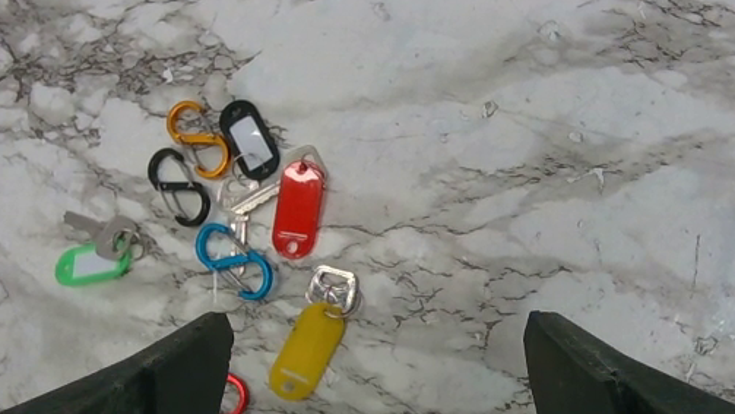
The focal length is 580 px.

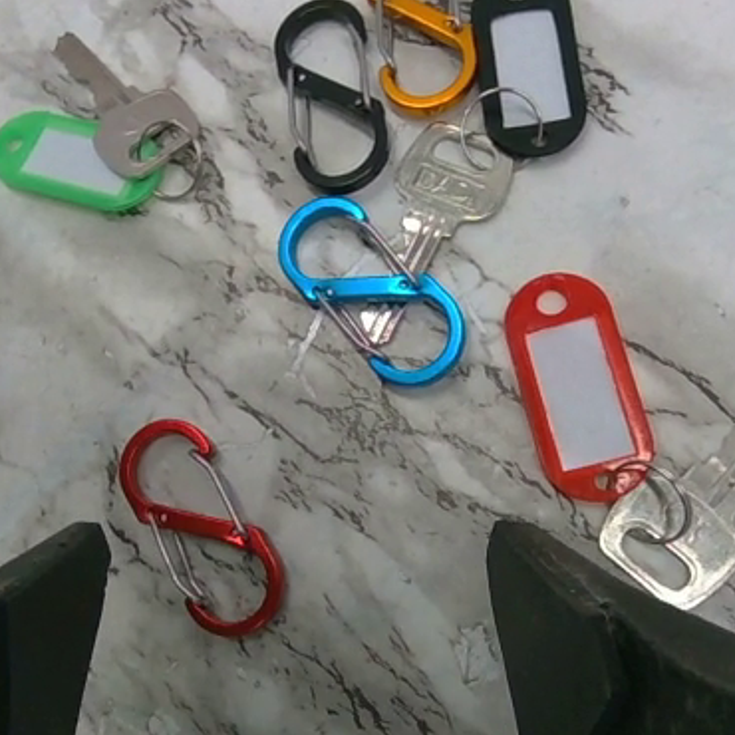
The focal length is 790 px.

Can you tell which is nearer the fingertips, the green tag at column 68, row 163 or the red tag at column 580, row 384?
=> The red tag
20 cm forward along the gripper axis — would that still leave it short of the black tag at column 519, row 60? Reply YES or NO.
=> NO
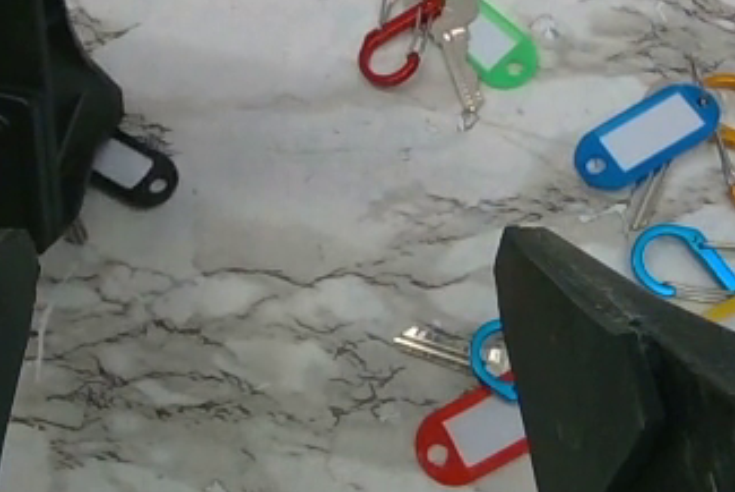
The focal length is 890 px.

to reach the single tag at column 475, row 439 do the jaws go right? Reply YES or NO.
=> YES
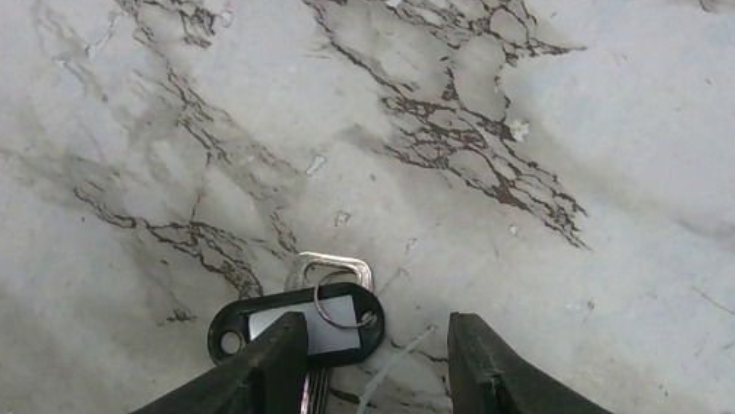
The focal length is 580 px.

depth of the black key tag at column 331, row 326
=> Roughly 15.6 cm
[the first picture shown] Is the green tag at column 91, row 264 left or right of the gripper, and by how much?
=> Left: 16.3 cm
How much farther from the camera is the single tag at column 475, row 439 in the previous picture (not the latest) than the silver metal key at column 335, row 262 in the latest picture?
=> 9.8 cm
